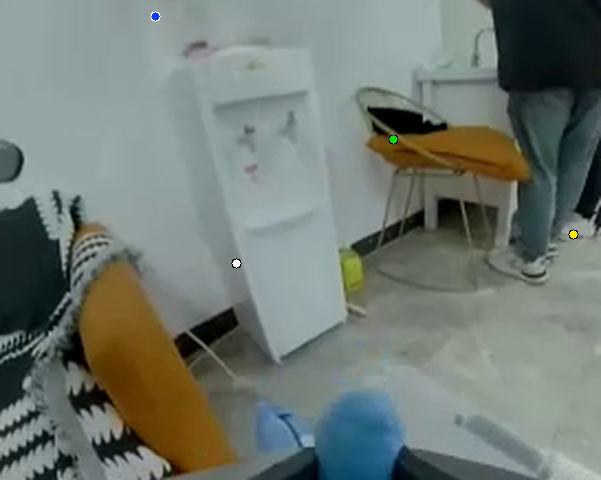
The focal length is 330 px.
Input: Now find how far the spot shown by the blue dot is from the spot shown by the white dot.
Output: Approximately 734mm.
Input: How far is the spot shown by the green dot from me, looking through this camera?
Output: Approximately 1098mm.
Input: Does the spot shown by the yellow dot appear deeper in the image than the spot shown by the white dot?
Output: Yes.
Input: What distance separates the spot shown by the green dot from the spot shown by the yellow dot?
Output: Approximately 1232mm.
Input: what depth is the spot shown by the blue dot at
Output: Approximately 850mm.
